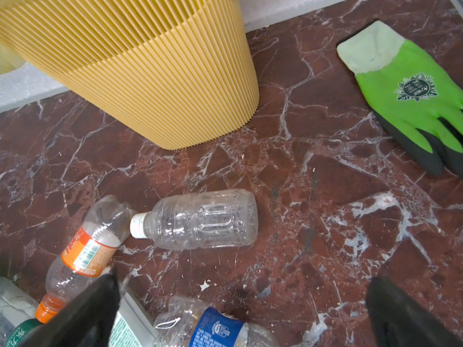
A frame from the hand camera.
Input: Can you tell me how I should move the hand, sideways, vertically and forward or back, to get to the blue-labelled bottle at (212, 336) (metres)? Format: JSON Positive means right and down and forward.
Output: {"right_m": -0.023, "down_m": 0.175, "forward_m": 0.076}
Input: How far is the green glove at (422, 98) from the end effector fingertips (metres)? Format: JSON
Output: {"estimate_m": 0.328}
